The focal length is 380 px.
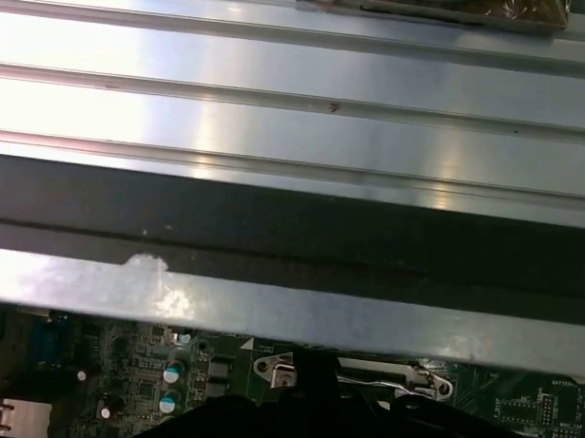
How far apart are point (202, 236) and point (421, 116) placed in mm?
213

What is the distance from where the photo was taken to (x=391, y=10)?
0.228 m

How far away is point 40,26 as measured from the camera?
0.737 ft

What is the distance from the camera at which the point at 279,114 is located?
0.750ft

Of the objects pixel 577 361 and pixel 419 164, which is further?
pixel 419 164

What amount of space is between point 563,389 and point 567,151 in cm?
13.6

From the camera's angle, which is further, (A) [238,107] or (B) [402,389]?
(A) [238,107]

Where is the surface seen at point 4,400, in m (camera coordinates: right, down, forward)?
(-0.129, 0.081, 0.166)

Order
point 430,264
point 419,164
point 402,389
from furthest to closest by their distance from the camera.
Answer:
point 419,164 → point 402,389 → point 430,264

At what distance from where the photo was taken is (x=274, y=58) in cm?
22.9

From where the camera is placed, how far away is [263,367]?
195mm

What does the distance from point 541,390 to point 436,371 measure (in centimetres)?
5.7

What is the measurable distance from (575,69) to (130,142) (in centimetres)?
27.4

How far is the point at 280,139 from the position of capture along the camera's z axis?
0.228m

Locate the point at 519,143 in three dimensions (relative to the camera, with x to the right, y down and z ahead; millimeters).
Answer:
(138, -45, 226)

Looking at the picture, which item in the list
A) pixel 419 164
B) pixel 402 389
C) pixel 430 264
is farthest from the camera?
pixel 419 164

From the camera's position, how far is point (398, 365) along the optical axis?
192 millimetres

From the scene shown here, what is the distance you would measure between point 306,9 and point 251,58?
0.148ft

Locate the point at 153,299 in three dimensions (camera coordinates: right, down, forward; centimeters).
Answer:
(-1.8, 1.0, 4.7)

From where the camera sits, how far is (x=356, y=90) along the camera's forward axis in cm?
22.8

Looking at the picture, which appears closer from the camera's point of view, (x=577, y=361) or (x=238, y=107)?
(x=577, y=361)

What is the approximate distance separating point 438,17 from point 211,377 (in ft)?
0.804

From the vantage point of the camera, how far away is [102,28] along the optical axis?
0.748ft
